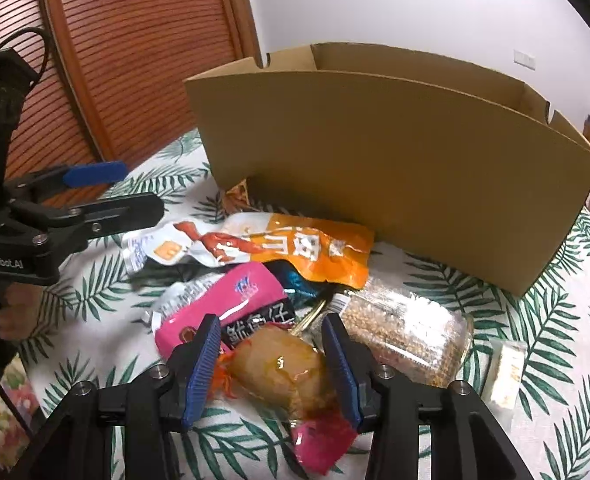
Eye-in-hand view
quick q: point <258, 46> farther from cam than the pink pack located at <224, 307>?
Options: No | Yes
Yes
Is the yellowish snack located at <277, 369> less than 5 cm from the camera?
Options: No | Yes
No
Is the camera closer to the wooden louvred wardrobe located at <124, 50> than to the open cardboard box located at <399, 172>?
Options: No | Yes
No
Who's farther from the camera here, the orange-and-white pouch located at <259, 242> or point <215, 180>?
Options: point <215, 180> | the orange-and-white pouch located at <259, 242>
point <215, 180>
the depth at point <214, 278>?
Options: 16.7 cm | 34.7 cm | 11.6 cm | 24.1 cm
16.7 cm
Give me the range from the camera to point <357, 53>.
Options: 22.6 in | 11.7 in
11.7 in
